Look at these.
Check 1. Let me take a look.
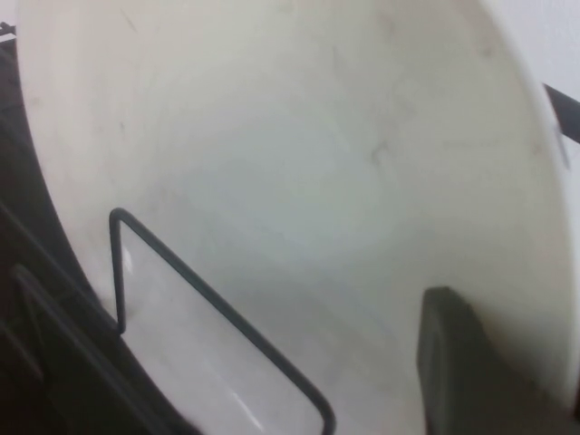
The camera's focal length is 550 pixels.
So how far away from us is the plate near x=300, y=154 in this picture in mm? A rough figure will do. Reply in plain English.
The range from the camera to the plate near x=300, y=154 is 121mm.
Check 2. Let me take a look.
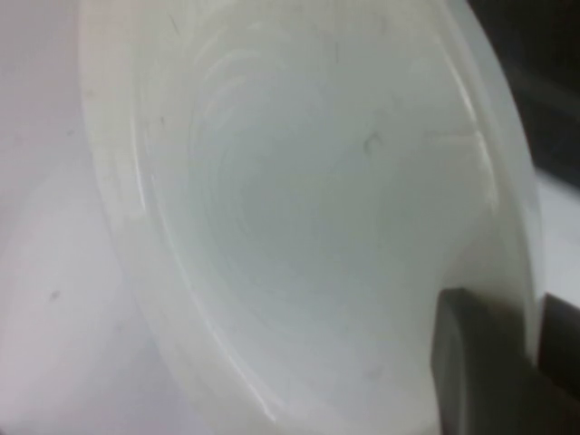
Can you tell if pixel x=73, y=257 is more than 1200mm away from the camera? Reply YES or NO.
NO
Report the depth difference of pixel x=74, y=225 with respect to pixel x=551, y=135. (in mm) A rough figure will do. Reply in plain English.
The front-to-back separation from pixel x=551, y=135 back to pixel x=74, y=225 is 194mm.
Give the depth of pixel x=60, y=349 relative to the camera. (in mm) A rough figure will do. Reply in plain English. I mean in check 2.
The range from the camera to pixel x=60, y=349 is 503mm.
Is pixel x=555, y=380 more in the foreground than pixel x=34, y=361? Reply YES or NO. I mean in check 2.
YES
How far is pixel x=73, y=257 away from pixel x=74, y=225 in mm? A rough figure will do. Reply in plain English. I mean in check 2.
Straight-line distance, pixel x=73, y=257 to pixel x=74, y=225: 32mm.
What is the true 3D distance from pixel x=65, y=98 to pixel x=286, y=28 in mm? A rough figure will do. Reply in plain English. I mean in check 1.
A straight line from pixel x=65, y=98 to pixel x=286, y=28 would be 96mm long.
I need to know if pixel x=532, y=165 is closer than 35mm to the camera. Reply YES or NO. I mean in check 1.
NO
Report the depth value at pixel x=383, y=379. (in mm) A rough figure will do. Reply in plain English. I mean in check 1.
The depth of pixel x=383, y=379 is 131mm.
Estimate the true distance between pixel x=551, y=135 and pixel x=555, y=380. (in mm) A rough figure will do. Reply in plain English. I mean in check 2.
The actual distance between pixel x=551, y=135 and pixel x=555, y=380 is close to 276mm.
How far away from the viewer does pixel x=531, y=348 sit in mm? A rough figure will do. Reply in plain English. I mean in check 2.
The z-distance from the camera to pixel x=531, y=348 is 108mm.
